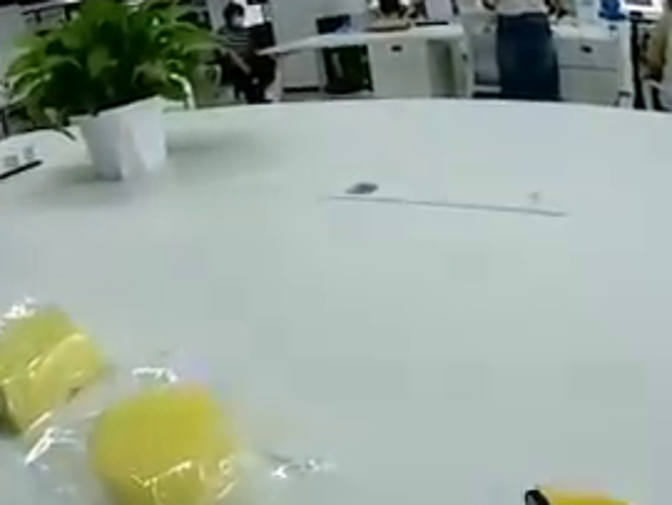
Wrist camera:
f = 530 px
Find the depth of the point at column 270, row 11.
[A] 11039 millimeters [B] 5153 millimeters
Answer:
B
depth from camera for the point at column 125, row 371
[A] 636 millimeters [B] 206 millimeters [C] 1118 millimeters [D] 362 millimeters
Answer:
D
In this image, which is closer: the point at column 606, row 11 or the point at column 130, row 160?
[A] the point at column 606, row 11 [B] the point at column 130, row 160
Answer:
B
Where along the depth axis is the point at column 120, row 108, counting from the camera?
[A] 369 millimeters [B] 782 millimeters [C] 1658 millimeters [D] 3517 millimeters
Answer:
B
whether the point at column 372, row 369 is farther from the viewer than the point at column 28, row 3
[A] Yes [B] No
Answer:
B
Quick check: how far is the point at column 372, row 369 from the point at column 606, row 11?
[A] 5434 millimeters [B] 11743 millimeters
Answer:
A
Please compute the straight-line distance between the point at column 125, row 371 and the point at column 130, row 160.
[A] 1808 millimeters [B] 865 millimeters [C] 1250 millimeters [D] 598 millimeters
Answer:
D
